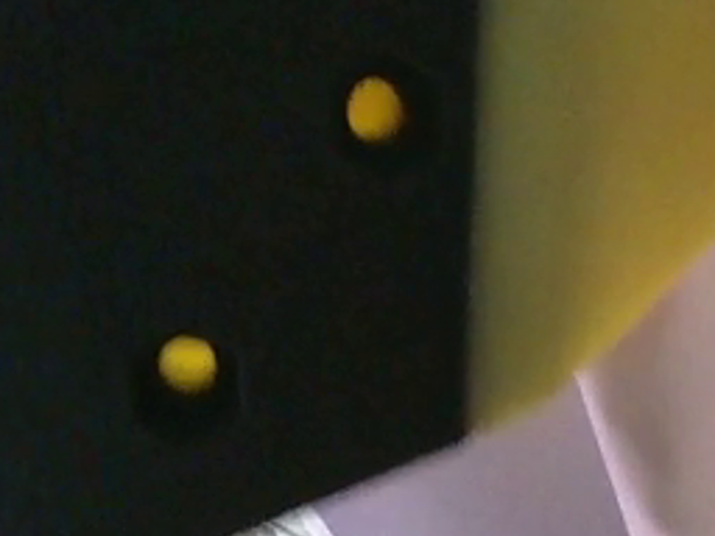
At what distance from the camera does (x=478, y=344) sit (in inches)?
2.38

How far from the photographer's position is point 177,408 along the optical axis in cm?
5.9

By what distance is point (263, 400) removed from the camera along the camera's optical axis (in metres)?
0.058

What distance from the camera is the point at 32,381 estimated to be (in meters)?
0.056

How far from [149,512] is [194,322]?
1.1 centimetres

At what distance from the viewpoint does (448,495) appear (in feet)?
0.400

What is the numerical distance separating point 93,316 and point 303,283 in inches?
0.41

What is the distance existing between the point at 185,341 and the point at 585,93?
2.5cm

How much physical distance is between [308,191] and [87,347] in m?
0.013

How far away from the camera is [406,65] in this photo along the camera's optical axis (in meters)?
0.056

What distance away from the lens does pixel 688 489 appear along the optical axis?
0.309 ft

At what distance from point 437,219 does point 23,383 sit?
0.022m

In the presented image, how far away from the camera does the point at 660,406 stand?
9.6 cm

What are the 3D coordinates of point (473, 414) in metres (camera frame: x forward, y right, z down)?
(0.061, 0.007, 0.008)

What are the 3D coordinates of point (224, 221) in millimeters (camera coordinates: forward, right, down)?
(56, -6, -2)

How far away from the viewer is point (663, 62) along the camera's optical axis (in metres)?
0.065

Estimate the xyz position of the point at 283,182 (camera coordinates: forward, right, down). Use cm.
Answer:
(5.6, -0.4, -0.4)
